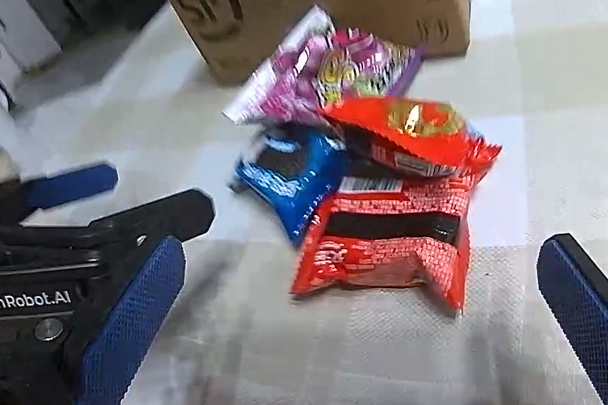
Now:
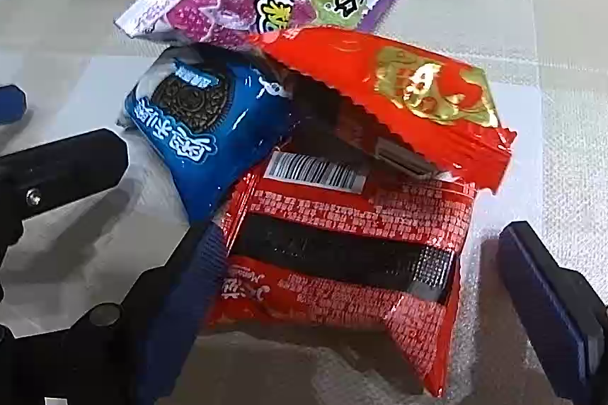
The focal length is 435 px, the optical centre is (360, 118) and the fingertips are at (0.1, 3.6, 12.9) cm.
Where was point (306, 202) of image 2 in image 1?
[366, 202]
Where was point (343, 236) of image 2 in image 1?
[390, 216]
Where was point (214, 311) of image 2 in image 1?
[310, 274]
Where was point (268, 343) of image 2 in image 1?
[349, 290]
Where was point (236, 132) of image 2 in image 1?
[315, 174]
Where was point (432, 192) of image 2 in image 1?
[443, 185]
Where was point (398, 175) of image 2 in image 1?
[417, 176]
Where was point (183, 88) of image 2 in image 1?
[276, 153]
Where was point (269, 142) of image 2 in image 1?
[338, 175]
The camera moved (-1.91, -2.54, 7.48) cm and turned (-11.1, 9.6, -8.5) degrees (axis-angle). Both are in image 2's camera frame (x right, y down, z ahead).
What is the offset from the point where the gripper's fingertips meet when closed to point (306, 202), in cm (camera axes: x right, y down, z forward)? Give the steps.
In image 1: (366, 202)
Lens distortion: small
With the camera's turn undone = (366, 202) rotated by (11.1, -9.6, 8.5) degrees = (287, 112)
Shift in y = 112 - 202 = -90 px
Pixels from centre = 112 - 118 = -6 px
Depth = (focal length * move down - pixels from centre * move ahead) / shift = (435 * (-2.54) - (-6) * 7.48) / (-90) = (-1104.9 - (-44.88)) / (-90) = -1060.02 / (-90) = 11.8 cm
Right of the camera = (x - centre x) * depth / focal length = (306 - 360) * 11.8 / 435 = -1.5 cm
Down from the camera = (y - centre y) * depth / focal length = (202 - 118) * 11.8 / 435 = 2.3 cm
Offset = (right, down, depth) - fingertips = (-1.5, 2.3, 11.8) - (0.1, 3.6, 12.9) = (-1.6, -1.3, -1.1) cm
Between the fingers? maybe
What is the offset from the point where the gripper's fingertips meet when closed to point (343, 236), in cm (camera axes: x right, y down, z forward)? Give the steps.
In image 1: (390, 216)
Lens distortion: small
With the camera's turn undone = (390, 216) rotated by (11.1, -9.6, 8.5) degrees = (309, 128)
Shift in y = 128 - 236 = -108 px
Pixels from centre = 128 - 118 = 10 px
Depth = (focal length * move down - pixels from centre * move ahead) / shift = (435 * (-2.54) - 10 * 7.48) / (-108) = (-1104.9 - 74.8) / (-108) = -1179.7 / (-108) = 10.9 cm
Right of the camera = (x - centre x) * depth / focal length = (343 - 360) * 10.9 / 435 = -0.4 cm
Down from the camera = (y - centre y) * depth / focal length = (236 - 118) * 10.9 / 435 = 3.0 cm
Offset = (right, down, depth) - fingertips = (-0.4, 3.0, 10.9) - (0.1, 3.6, 12.9) = (-0.5, -0.6, -2.0) cm
Between the fingers? maybe
